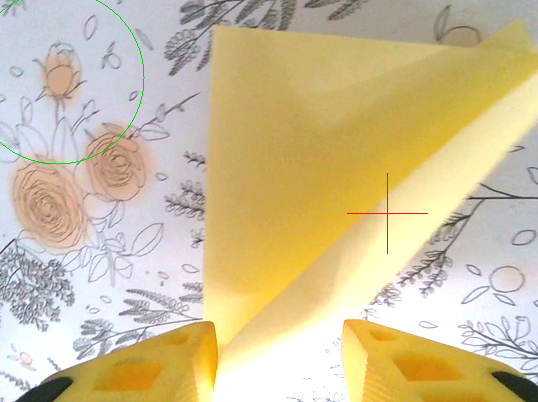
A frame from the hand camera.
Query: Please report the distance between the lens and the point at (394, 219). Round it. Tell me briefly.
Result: Depth: 4 in.
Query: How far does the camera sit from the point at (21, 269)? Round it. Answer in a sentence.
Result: The point at (21, 269) sits about 6 in away.
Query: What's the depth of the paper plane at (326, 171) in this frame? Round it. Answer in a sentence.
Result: That's 4 in.
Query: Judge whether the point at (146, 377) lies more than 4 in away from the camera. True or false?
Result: False
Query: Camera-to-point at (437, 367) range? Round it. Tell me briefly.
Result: Close to 3 in.
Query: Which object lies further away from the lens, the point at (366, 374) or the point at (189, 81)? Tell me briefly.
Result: Probably the point at (189, 81).
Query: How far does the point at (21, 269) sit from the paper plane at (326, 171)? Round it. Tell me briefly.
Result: Around 6 in, point to point.
